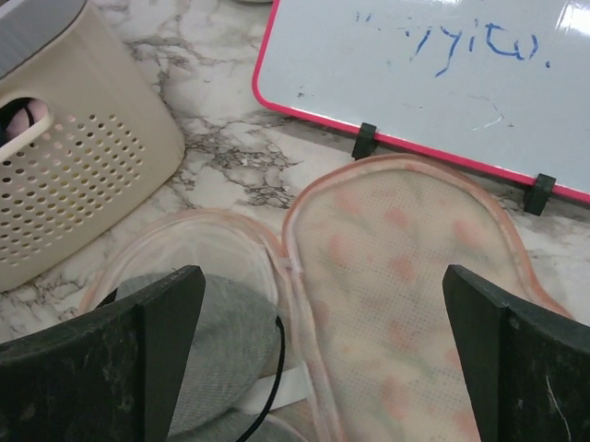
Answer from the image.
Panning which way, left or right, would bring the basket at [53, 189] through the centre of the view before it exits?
Left
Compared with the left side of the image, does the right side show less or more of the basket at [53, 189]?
Less
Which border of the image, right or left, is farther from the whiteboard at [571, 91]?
Left
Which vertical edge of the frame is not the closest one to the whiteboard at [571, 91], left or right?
Left
